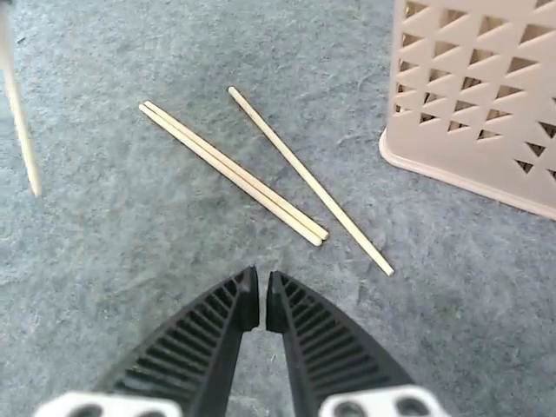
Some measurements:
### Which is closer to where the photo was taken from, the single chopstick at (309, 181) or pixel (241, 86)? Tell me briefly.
Looks like the single chopstick at (309, 181).

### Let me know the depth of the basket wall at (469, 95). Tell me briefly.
Its depth is about 7.4 inches.

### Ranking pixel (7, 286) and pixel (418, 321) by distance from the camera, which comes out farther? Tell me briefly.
pixel (7, 286)

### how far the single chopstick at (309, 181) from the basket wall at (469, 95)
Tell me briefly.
About 4.4 inches.

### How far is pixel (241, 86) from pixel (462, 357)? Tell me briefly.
Just about 9.8 inches.

